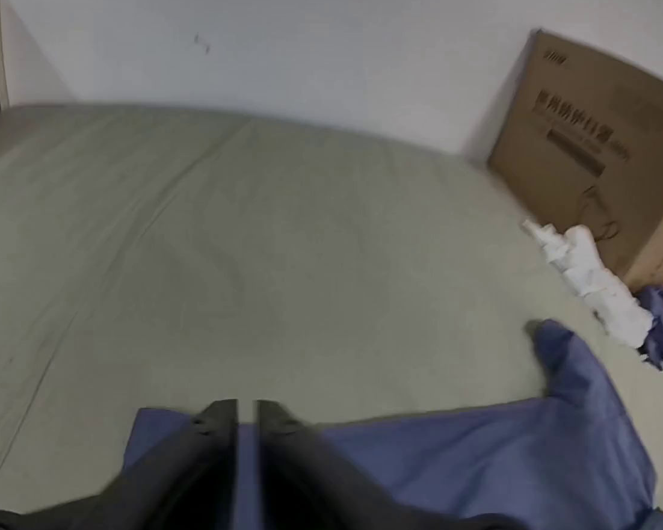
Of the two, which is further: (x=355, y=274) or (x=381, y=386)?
(x=355, y=274)

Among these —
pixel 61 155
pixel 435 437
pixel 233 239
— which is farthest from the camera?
pixel 61 155

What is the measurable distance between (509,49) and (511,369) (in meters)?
0.934

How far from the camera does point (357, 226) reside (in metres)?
0.517

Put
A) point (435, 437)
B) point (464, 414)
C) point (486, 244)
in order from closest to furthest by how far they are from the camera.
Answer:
point (435, 437) → point (464, 414) → point (486, 244)

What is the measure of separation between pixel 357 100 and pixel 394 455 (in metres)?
0.857

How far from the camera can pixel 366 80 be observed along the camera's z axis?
2.743 feet

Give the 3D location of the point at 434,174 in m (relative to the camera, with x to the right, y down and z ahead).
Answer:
(0.257, -0.214, 0.805)

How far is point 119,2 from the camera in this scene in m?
0.547

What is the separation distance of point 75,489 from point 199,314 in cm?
19.5

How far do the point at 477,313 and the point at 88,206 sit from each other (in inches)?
21.58

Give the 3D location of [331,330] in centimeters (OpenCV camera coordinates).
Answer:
(0.1, 6.7, 34.8)

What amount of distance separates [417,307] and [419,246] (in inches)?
5.34

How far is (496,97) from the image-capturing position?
930 millimetres

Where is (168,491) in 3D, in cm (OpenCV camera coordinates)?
(-3.2, 4.9, 5.6)

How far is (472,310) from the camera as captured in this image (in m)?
0.448

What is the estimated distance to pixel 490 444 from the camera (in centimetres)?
29.6

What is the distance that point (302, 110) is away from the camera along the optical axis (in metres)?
0.858

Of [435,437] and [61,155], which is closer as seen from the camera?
[435,437]

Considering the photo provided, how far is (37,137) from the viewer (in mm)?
478

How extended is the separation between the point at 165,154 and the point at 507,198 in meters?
0.853

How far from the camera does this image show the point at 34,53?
1.777 ft
